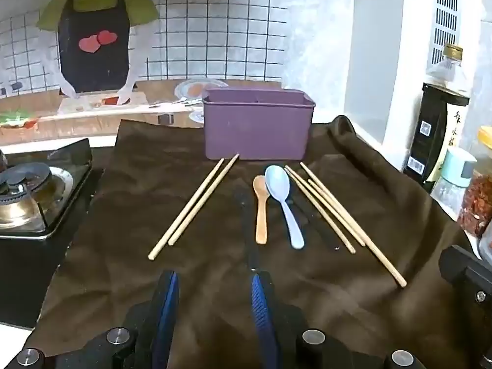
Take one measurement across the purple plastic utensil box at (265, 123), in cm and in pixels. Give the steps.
Physical span: about 17.8 cm
Endpoints: (204, 122), (309, 125)
Span in the image = sqrt((309 - 204)^2 + (125 - 122)^2) = 105 px
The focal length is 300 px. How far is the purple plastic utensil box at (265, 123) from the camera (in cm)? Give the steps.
Distance from the camera = focal length * physical span / span in the image = 300 * 17.8 / 105 = 50.9 cm
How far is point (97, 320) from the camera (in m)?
0.24
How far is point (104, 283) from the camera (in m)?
0.28
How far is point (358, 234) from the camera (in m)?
0.35
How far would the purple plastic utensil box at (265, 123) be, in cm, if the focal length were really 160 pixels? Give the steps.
Distance from the camera = focal length * physical span / span in the image = 160 * 17.8 / 105 = 27.1 cm
